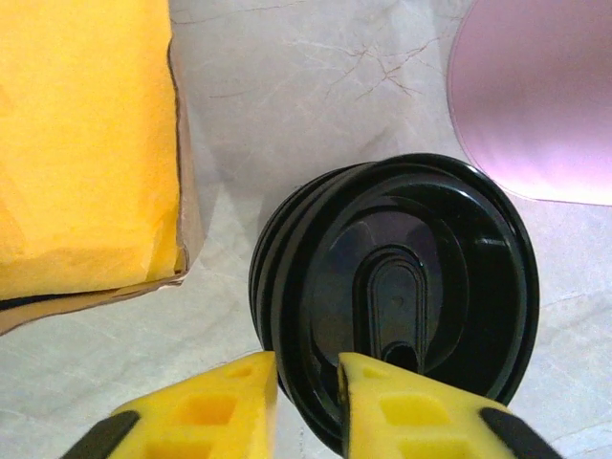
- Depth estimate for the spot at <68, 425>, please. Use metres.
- Estimated at 0.152 m.
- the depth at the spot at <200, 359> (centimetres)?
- Somewhere near 15.8 cm.
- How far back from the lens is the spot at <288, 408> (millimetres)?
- I'd say 168 mm.
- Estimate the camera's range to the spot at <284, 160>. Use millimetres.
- Estimated at 153 mm.
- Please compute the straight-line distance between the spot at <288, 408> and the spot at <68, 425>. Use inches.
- Estimated: 3.6 in.
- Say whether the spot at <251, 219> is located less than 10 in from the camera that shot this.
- Yes
